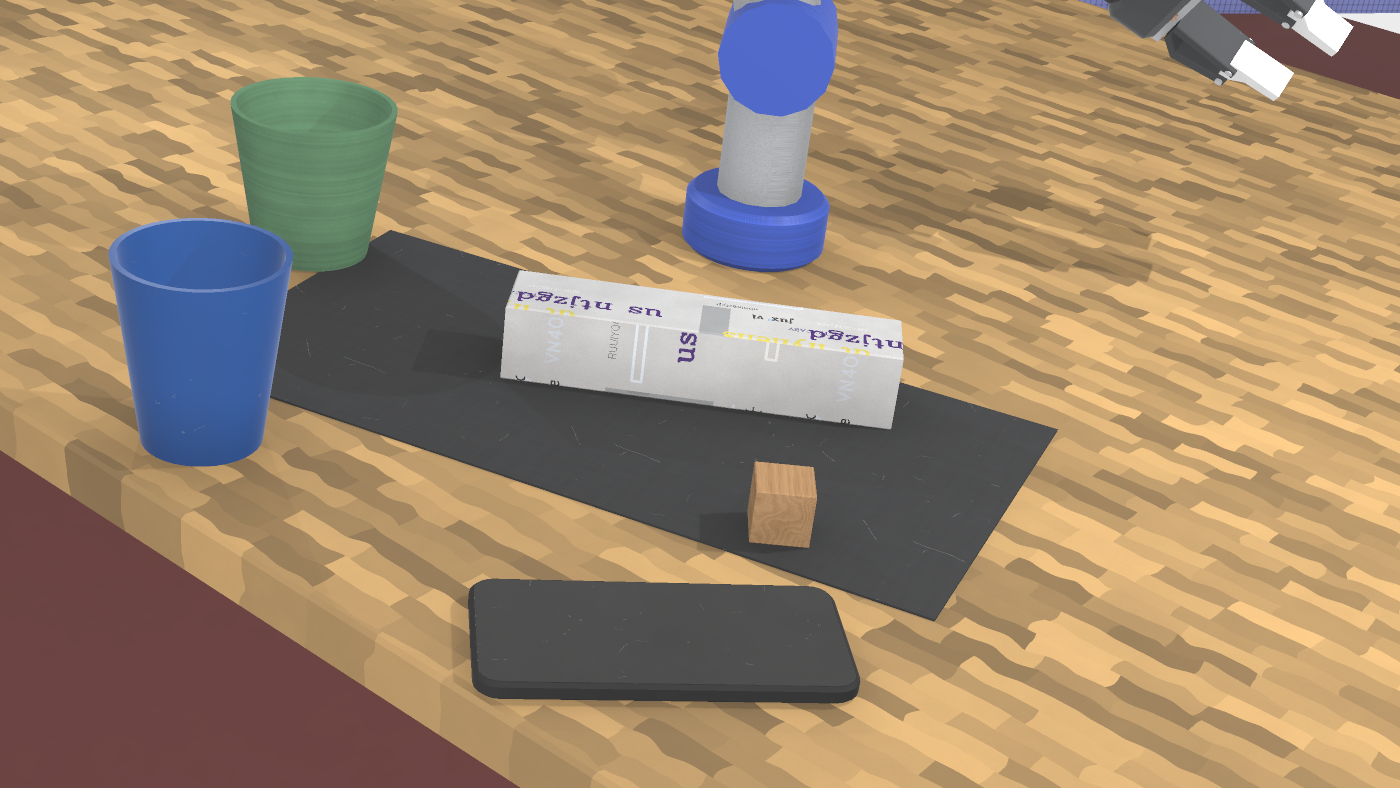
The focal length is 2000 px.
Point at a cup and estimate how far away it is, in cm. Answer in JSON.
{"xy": [314, 169], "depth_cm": 105.0}
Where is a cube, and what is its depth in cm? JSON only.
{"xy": [781, 504], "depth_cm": 88.3}
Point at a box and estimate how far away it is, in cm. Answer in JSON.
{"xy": [702, 349], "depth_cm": 98.8}
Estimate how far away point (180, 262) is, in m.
0.91
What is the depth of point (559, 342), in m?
0.99
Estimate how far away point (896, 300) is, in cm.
114.6
